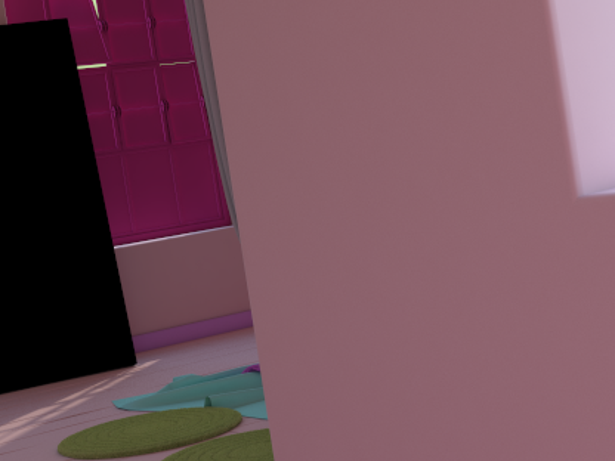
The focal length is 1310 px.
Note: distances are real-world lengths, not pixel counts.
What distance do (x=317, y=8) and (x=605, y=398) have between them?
4.19 ft

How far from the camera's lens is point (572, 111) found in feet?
8.98

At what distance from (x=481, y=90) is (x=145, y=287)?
6004 millimetres

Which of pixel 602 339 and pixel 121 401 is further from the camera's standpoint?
pixel 121 401

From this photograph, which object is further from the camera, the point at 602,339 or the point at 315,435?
the point at 315,435

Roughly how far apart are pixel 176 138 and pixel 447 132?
6.18m

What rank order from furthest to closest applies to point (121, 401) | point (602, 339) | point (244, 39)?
1. point (121, 401)
2. point (244, 39)
3. point (602, 339)

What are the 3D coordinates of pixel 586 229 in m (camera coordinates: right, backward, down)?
(0.58, -2.72, 0.00)

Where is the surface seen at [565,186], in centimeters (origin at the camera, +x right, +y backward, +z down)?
(54, -275, -9)

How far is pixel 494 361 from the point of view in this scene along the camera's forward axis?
303 cm

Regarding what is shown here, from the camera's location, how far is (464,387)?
10.3ft

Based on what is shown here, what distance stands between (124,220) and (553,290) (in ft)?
20.7

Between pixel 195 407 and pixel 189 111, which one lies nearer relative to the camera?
pixel 195 407

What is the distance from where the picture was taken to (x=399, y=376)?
11.0ft

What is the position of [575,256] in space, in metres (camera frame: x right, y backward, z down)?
(0.56, -2.76, 0.05)

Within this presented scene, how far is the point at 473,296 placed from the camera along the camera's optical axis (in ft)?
10.0

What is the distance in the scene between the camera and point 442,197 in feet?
10.2

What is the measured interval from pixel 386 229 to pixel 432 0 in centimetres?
61

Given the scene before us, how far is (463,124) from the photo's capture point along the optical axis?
9.82ft

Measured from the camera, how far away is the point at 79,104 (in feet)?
26.8

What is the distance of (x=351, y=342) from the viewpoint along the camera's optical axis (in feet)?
11.5

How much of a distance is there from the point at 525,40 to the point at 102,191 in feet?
20.6

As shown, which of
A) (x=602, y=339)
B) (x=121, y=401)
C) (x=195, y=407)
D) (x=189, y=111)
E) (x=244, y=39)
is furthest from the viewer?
(x=189, y=111)
